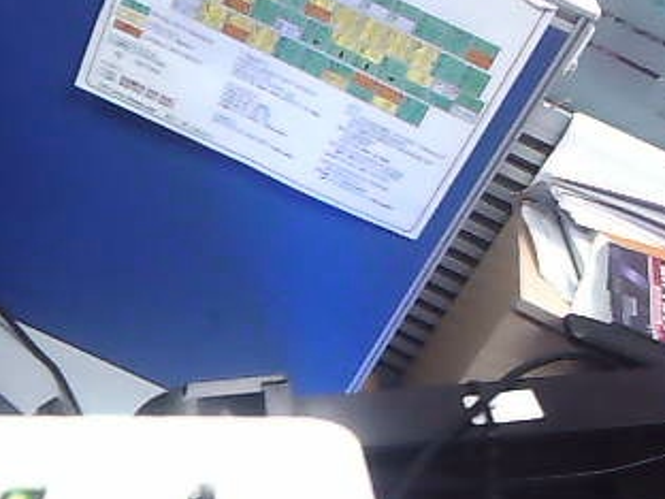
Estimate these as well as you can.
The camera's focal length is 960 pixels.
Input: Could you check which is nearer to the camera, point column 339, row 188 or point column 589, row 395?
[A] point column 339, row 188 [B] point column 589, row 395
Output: [B] point column 589, row 395
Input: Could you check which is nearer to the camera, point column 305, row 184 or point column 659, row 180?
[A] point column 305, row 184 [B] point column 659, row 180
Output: [A] point column 305, row 184
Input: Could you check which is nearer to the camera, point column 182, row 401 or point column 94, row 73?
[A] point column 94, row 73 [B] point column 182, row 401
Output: [B] point column 182, row 401
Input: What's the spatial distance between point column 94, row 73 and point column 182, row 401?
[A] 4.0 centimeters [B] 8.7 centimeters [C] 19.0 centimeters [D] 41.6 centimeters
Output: [D] 41.6 centimeters
